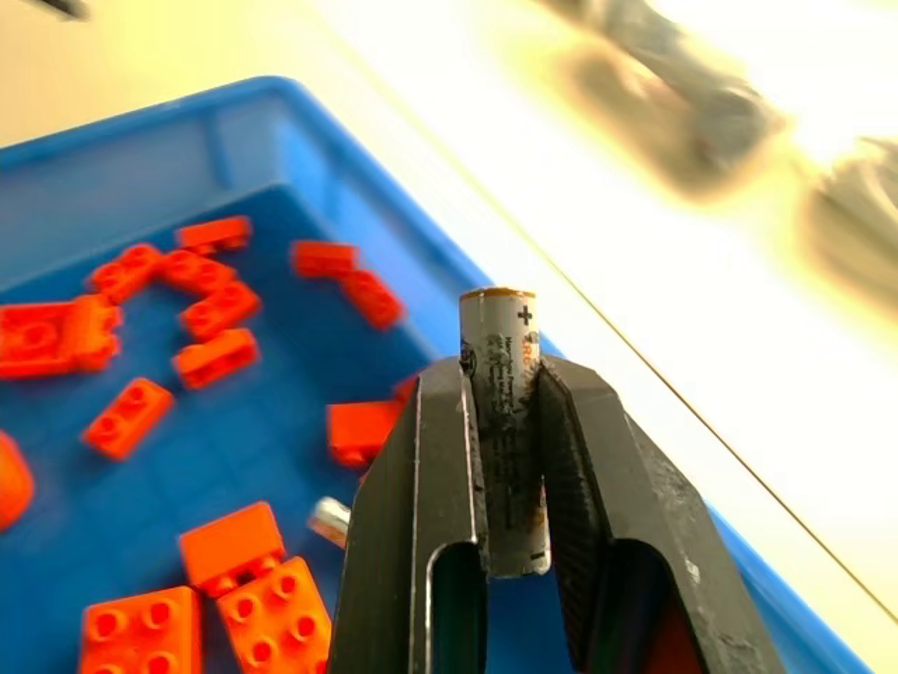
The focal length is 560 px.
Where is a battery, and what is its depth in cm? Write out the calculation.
Location: (505, 428)
Opposite edges: (497, 287), (510, 578)
Size in pixels = sqrt((510 - 497)**2 + (578 - 287)**2) = 291 px
Real size ~ 4.7 cm
Distance = focal length * real size / size in pixels = 560 * 4.7 / 291 = 9.0 cm
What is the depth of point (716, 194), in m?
0.358
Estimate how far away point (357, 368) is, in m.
0.245
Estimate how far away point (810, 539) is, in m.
0.239
